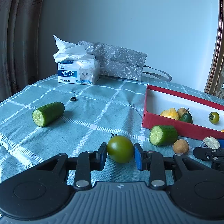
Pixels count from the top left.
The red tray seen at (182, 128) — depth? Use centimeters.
Approx. 21.5 centimeters
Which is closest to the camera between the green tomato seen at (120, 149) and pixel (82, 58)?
The green tomato seen at (120, 149)
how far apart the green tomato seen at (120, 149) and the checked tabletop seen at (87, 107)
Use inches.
Approx. 6.8 inches
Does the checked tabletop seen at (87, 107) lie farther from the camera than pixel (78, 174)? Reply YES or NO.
YES
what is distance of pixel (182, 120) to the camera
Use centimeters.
Approx. 22.6 centimeters
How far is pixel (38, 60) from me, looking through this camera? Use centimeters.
Approx. 89.7 centimeters
